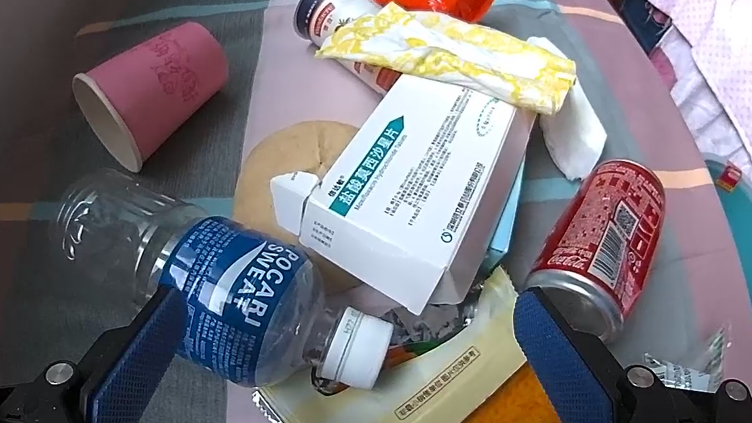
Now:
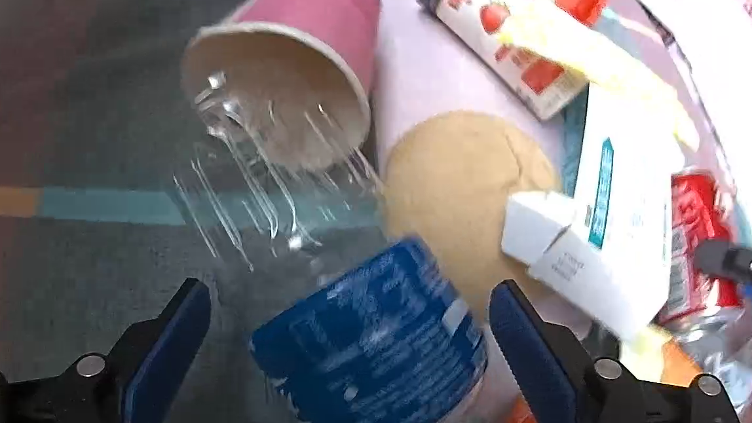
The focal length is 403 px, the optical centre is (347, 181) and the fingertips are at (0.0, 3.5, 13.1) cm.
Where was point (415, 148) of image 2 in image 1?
[250, 157]
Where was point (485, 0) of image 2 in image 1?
[337, 23]
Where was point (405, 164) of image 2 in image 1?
[245, 170]
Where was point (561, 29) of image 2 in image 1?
[391, 31]
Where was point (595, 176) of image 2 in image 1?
[363, 152]
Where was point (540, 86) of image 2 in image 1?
[389, 85]
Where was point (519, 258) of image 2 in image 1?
[290, 231]
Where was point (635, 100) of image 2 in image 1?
[459, 79]
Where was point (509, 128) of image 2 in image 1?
[333, 128]
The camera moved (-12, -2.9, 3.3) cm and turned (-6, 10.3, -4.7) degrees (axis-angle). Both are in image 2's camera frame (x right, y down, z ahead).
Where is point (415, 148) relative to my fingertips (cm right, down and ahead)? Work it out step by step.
In image 1: (250, 157)
Lens distortion: small
With the camera's turn undone = (250, 157) rotated by (6, -10.3, 4.7) degrees = (171, 100)
Shift in x = 171 - 415 = -244 px
Pixels from centre = 171 - 347 = -176 px
Depth = (focal length · move right - pixels from centre · move ahead) / shift = (403 · (-12) - (-176) · 3.3) / (-244) = (-4836 - (-580.8)) / (-244) = -4255.2 / (-244) = 17.4 cm
Right of the camera = (x - centre x) · depth / focal length = (415 - 347) · 17.4 / 403 = 2.9 cm
Down from the camera = (y - centre y) · depth / focal length = (148 - 181) · 17.4 / 403 = -1.4 cm
Offset = (right, down, depth) - fingertips = (2.9, -1.4, 17.4) - (0.0, 3.5, 13.1) = (2.9, -4.9, 4.3) cm
Between the fingers? no
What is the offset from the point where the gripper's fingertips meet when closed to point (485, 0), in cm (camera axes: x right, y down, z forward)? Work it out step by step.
In image 1: (337, 23)
Lens distortion: too large to triangulate
Estimated depth ≈ 20.3 cm
Right of the camera ≈ 7.8 cm
Down from the camera ≈ -10.2 cm
Offset = (right, down, depth) - fingertips = (7.8, -10.2, 20.3) - (0.0, 3.5, 13.1) = (7.8, -13.7, 7.2) cm
Between the fingers? no
